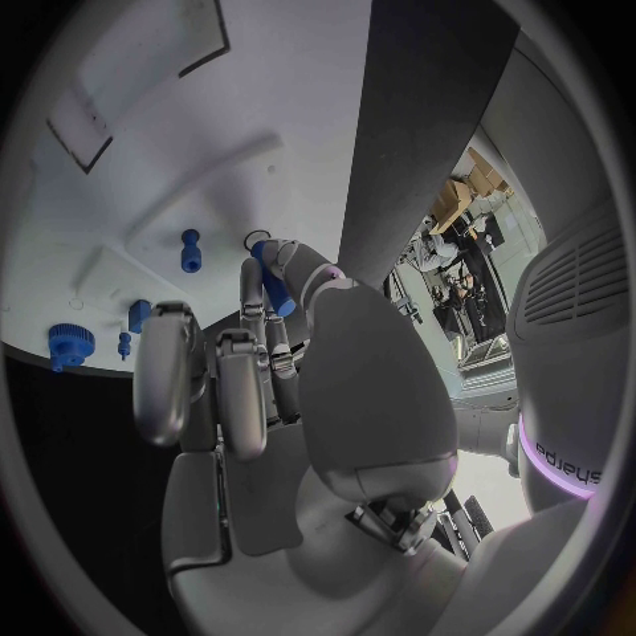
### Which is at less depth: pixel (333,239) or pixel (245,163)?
Pretty sure it's pixel (245,163).

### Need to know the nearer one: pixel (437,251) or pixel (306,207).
Pretty sure it's pixel (306,207).

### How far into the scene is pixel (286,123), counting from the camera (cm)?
7.2 centimeters from the camera.

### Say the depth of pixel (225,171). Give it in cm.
7.7 centimeters or so.

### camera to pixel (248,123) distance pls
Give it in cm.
Maybe 6.4 centimeters.

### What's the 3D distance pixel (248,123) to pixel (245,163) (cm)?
1.8 centimeters or so.

